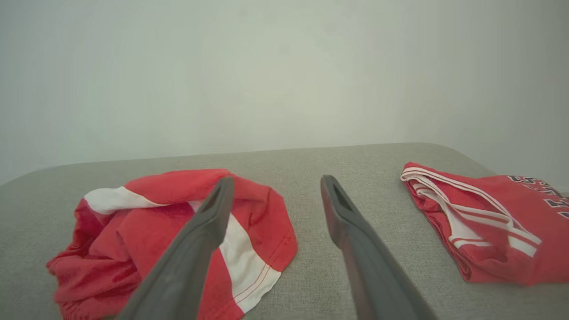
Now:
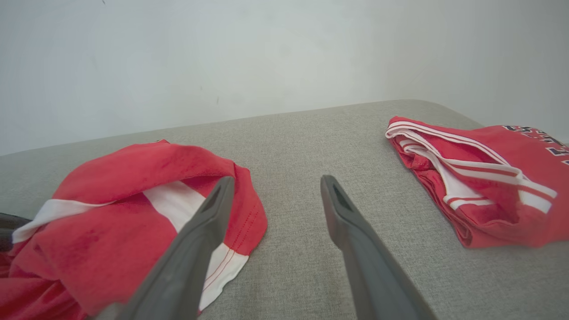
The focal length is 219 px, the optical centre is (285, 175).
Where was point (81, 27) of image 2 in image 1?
[141, 64]
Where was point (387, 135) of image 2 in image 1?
[402, 178]
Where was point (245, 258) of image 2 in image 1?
[278, 273]
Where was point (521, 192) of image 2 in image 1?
[509, 237]
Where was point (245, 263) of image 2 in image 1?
[279, 278]
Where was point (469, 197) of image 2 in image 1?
[470, 238]
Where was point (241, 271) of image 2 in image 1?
[276, 284]
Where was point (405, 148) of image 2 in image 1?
[418, 191]
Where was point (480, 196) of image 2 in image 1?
[480, 238]
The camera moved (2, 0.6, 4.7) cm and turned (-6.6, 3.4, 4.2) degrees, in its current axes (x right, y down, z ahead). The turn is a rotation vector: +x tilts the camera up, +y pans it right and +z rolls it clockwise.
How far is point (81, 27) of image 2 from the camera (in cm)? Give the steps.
Same point in image 1: (141, 64)
Lens distortion: too large to triangulate
Estimated depth ≈ 46.2 cm
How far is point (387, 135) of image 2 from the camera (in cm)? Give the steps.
Same point in image 1: (402, 178)
Lens distortion: small
Without the rotation = (402, 178) rotated by (6.6, -3.4, -4.2) degrees = (386, 145)
Parallax in y = 145 − 135 = 10 px
Pixels from centre = 145 − 175 = -30 px
Depth = (focal length × move down − pixels from centre × move ahead) / parallax = (219 × 0.6 − (-30) × 4.7) / 10 = (131.4 − (-141)) / 10 = 272.4 / 10 = 27.2 cm
